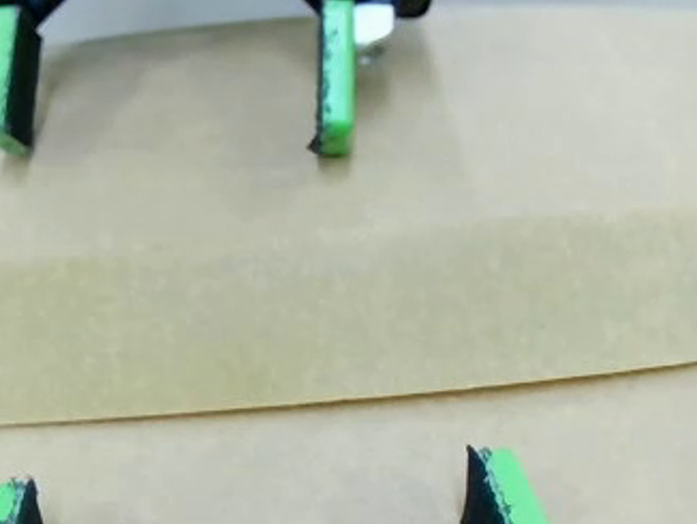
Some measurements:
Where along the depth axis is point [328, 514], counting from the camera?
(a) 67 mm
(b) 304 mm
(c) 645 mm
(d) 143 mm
d
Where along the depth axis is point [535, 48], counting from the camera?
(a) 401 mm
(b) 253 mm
b
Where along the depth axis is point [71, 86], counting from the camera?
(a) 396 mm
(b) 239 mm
b
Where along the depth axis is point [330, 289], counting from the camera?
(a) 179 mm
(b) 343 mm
a
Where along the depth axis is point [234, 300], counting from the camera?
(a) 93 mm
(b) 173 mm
b
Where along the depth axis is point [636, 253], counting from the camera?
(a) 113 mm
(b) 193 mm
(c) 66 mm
b
